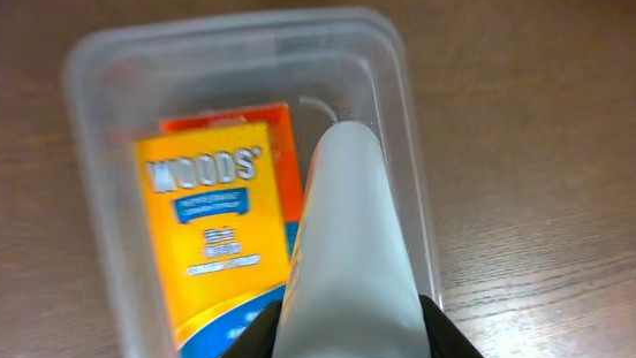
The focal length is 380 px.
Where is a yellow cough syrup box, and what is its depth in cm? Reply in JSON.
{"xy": [207, 172], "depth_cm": 16.0}
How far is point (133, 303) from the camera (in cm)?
23.9
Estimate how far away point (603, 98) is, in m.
0.301
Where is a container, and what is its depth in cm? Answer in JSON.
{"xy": [315, 59], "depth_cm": 25.4}
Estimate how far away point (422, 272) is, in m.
0.279
